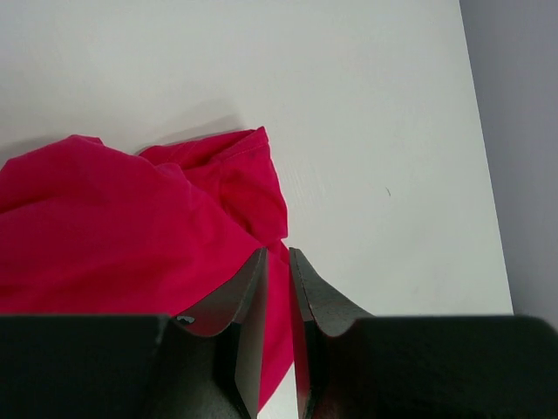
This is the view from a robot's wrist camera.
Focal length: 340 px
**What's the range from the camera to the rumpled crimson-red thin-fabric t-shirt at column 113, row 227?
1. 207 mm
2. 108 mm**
1. 207 mm

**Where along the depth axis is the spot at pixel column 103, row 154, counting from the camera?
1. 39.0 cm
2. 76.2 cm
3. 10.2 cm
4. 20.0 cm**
4. 20.0 cm

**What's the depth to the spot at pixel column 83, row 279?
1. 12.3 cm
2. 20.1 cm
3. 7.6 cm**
2. 20.1 cm

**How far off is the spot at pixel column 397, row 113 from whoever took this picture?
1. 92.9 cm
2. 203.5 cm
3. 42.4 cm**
3. 42.4 cm

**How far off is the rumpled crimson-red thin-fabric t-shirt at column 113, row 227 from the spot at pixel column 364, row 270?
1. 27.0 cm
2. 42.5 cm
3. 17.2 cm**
1. 27.0 cm

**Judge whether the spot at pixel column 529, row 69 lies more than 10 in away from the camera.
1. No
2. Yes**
2. Yes

